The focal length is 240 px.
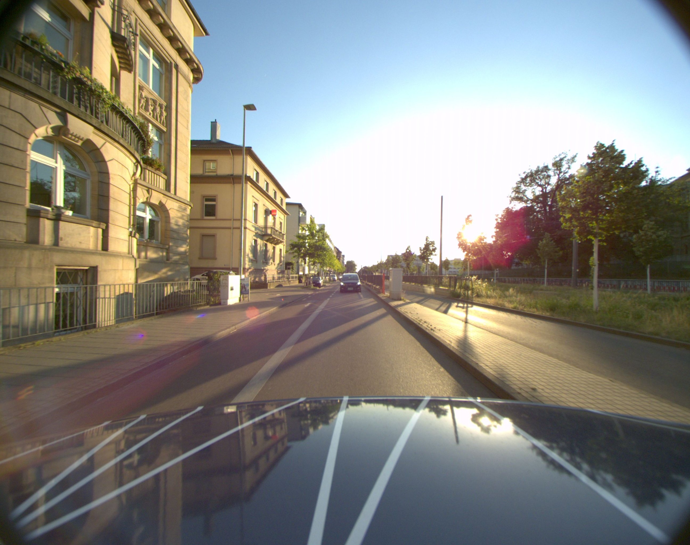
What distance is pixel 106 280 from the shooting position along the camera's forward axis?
711 cm

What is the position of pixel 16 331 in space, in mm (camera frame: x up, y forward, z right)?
(-1219, 5242, -7130)

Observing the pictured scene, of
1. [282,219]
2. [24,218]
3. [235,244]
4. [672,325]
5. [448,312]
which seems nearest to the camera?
[24,218]

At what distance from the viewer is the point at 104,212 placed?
7108 mm

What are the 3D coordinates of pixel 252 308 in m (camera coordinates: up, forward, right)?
(-1.50, 10.90, -4.21)

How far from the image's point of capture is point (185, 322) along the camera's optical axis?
25.2 feet

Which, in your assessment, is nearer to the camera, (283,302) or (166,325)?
(166,325)

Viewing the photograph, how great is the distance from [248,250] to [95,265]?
51.5 feet

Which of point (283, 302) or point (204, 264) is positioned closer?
point (283, 302)

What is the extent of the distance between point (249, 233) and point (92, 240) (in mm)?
15925

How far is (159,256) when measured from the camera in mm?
12149

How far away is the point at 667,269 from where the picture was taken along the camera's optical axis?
29722 mm

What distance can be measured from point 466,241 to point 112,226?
20.1 m

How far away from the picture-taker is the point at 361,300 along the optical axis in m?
14.7

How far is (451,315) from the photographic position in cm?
1009

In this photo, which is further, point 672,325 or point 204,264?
point 204,264

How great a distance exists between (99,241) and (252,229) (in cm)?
1646

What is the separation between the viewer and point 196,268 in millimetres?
21871

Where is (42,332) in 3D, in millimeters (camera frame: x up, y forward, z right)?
(-1321, 5626, -7056)

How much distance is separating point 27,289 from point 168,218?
828 centimetres

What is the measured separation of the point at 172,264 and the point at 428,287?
19939 millimetres

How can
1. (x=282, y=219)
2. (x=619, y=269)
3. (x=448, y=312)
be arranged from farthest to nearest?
(x=619, y=269) → (x=282, y=219) → (x=448, y=312)

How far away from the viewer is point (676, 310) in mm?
8799
